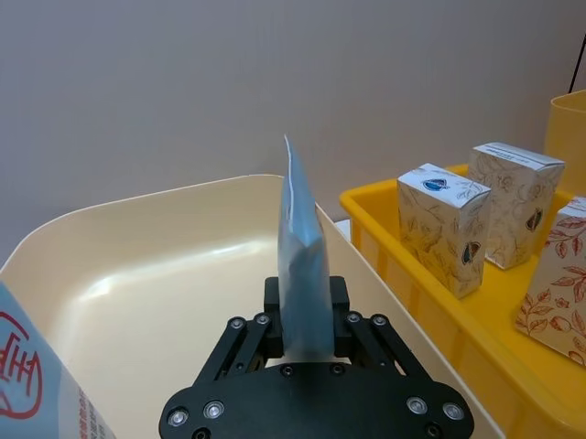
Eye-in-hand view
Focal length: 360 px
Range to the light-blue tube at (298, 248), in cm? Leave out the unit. 14
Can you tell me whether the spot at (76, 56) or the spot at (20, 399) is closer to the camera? spot at (20, 399)
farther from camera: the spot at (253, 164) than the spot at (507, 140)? no
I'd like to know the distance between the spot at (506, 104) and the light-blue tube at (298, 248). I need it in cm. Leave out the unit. 42
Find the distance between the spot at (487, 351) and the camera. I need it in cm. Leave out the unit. 18
